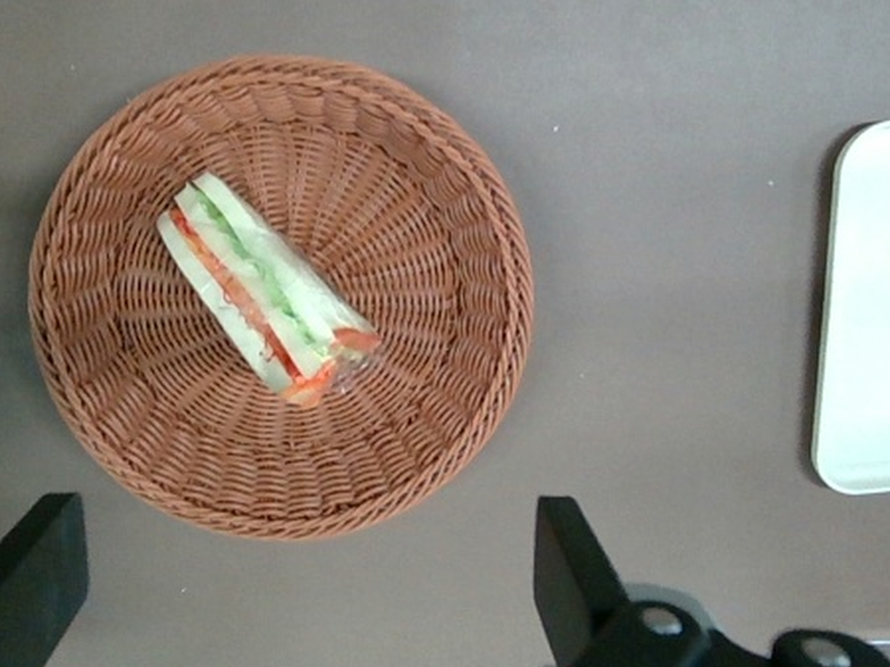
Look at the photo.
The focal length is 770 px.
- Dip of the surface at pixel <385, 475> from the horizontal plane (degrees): 58
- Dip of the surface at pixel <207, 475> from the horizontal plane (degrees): 56
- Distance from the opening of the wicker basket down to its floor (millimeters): 43
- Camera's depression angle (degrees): 70
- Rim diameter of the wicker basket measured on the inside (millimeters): 275
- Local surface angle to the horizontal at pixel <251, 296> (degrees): 41
